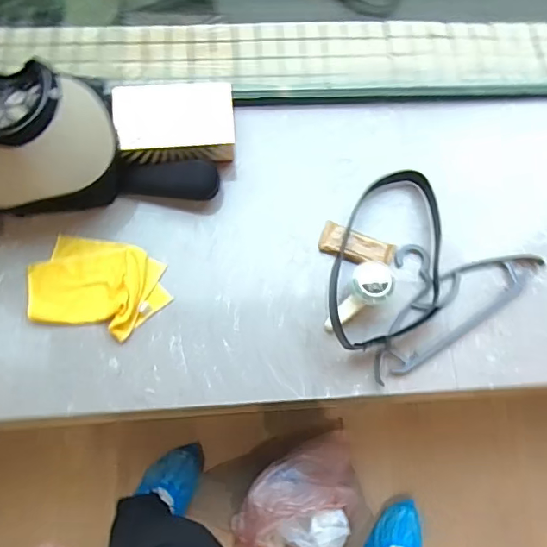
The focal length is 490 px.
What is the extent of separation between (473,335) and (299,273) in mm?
343

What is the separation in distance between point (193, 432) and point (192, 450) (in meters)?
0.044

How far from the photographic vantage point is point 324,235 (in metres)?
0.942

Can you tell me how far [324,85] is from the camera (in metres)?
1.058

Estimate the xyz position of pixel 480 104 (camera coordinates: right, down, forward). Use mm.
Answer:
(440, -359, 1033)

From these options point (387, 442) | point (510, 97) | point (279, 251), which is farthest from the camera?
point (387, 442)

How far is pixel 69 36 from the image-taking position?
1.097 meters

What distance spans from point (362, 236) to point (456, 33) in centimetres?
56.6

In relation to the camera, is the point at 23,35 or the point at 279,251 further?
the point at 23,35

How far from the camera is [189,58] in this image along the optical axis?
1.070m

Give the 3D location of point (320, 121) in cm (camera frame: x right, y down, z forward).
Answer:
(9.7, -31.2, 100.3)

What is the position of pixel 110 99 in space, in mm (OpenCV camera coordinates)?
(-307, -328, 931)

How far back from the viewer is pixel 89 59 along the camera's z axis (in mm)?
1067

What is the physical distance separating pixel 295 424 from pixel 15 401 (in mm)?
588

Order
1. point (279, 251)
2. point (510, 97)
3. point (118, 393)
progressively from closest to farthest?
point (118, 393), point (279, 251), point (510, 97)

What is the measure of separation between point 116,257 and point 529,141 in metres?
0.867

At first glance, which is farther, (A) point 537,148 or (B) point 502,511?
(B) point 502,511

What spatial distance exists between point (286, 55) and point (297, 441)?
0.880 meters

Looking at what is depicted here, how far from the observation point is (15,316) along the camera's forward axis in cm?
89.4

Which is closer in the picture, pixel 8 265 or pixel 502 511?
pixel 8 265

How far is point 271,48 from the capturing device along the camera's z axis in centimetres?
109.4

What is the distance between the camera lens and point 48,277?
0.903 metres

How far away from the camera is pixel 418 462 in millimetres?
1156
